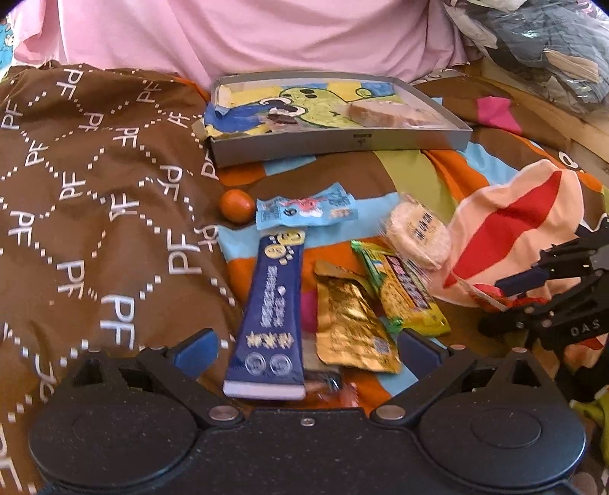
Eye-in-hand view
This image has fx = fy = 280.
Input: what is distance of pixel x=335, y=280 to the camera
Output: It's roughly 23.5 cm from the lens.
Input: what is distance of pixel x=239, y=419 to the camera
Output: It's roughly 5.8 cm from the lens.
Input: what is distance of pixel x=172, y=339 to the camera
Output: It's roughly 16.0 cm from the lens.
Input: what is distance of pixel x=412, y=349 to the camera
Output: It's roughly 11.4 cm from the lens.
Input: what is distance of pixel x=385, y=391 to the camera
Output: It's roughly 16.8 cm from the lens.
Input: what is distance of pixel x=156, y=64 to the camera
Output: It's roughly 33.3 cm from the lens.
